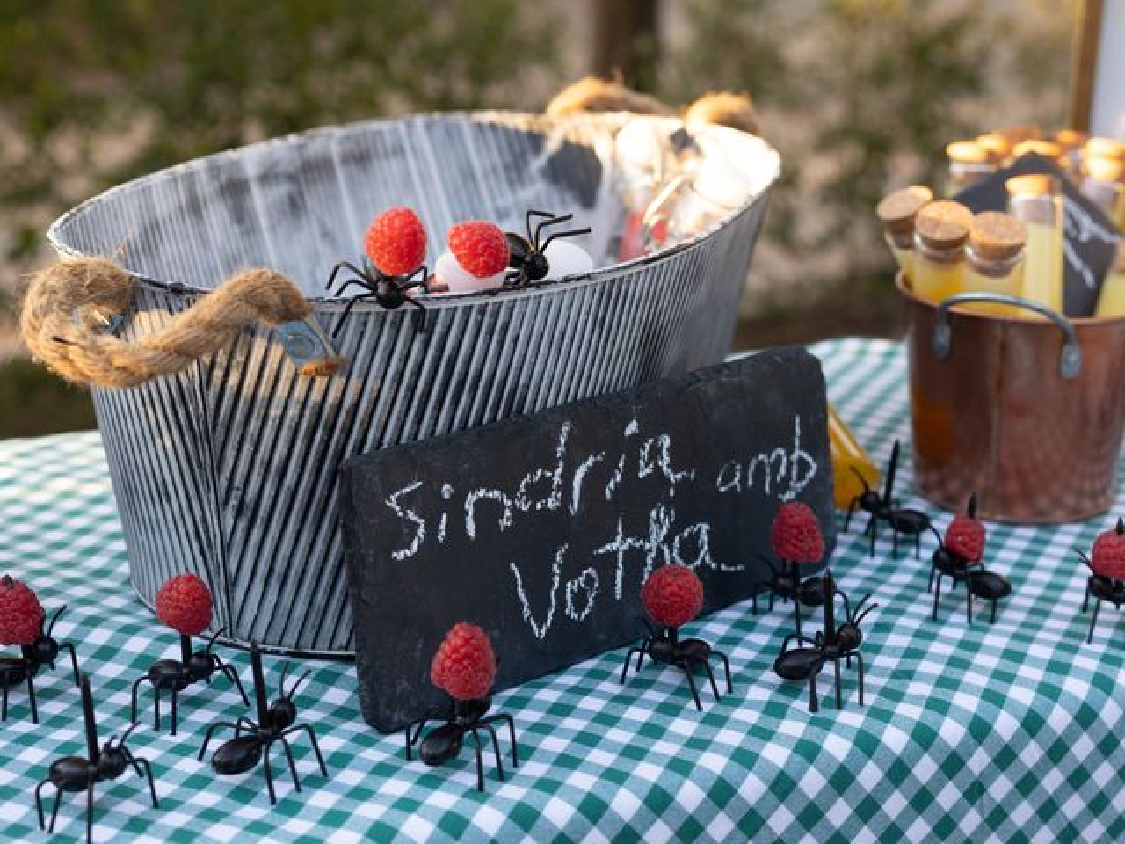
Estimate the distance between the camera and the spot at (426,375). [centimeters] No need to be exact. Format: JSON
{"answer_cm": 73}

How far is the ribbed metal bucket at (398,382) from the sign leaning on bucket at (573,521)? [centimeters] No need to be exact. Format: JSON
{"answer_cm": 8}

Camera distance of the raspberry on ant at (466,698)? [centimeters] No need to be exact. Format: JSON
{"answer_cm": 70}

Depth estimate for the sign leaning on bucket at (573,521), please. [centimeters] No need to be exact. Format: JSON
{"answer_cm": 76}

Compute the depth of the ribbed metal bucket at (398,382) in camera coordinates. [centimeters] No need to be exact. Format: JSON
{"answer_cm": 73}

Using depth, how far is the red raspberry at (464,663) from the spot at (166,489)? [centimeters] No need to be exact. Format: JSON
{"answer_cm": 14}

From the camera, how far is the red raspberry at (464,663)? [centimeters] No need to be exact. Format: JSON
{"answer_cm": 69}

